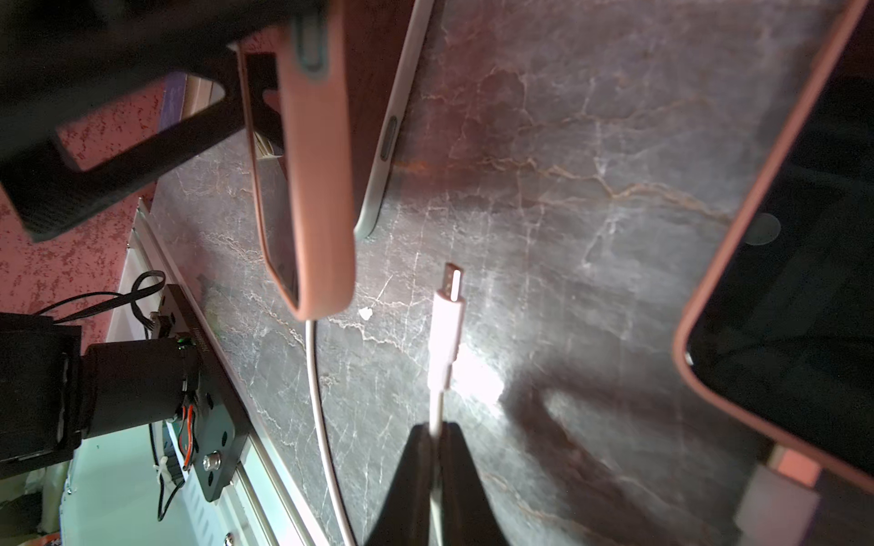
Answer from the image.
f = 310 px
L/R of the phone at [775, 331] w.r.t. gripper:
Right
